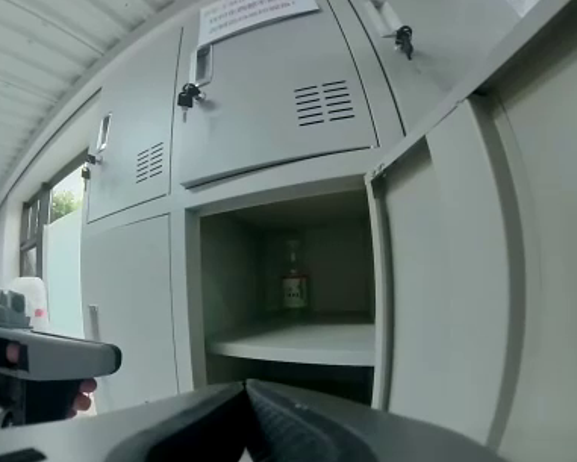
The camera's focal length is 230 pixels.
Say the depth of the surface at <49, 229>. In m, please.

1.757 metres.

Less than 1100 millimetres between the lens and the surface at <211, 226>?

Yes.

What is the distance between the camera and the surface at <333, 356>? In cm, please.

27.5 centimetres.

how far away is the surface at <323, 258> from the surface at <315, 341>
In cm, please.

33.4 centimetres.

